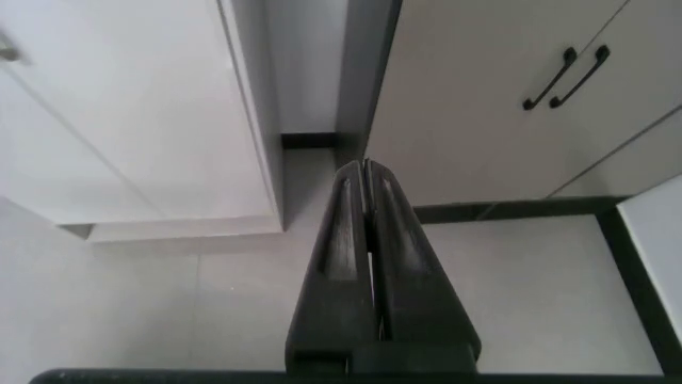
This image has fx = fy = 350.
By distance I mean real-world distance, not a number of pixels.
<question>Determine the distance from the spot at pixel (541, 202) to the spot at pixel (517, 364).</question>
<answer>about 48.4 cm</answer>
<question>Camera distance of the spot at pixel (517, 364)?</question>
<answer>about 97.3 cm</answer>
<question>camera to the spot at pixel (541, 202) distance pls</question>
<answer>about 106.5 cm</answer>
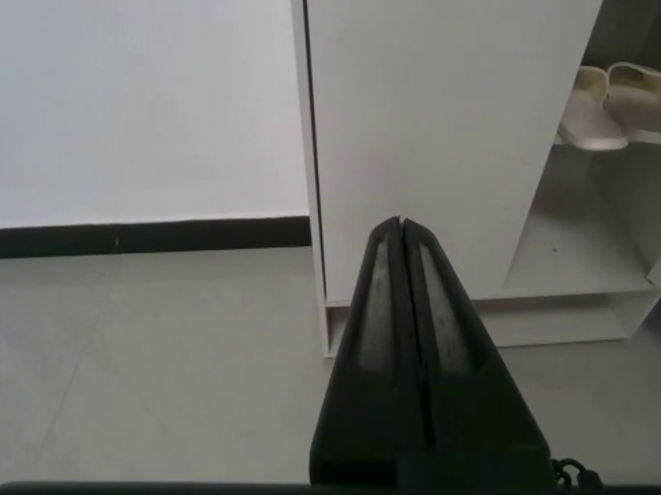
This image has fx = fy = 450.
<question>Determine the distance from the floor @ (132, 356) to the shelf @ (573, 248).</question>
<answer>about 74.8 cm</answer>
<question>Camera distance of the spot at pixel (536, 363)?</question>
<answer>about 71.9 cm</answer>
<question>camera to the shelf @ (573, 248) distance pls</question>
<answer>about 71.0 cm</answer>
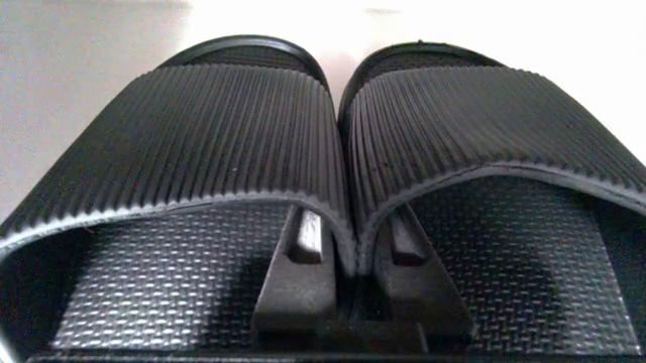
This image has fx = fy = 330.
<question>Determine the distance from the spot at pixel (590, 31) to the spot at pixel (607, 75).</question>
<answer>about 3.5 cm</answer>
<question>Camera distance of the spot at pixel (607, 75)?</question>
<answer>about 23.9 cm</answer>
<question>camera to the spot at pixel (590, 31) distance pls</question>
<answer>about 24.1 cm</answer>
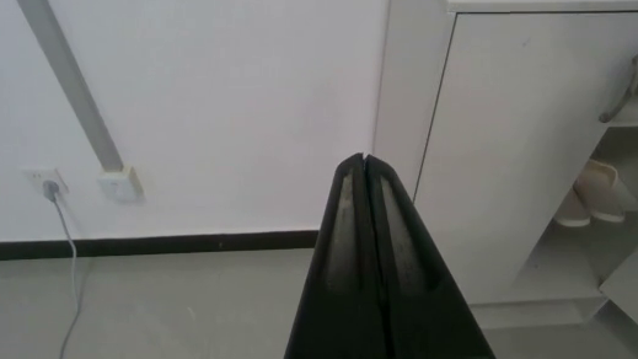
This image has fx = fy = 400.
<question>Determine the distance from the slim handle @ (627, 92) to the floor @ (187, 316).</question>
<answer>about 100.1 cm</answer>
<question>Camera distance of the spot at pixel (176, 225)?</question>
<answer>about 107.3 cm</answer>
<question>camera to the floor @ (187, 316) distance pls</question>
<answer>about 102.2 cm</answer>
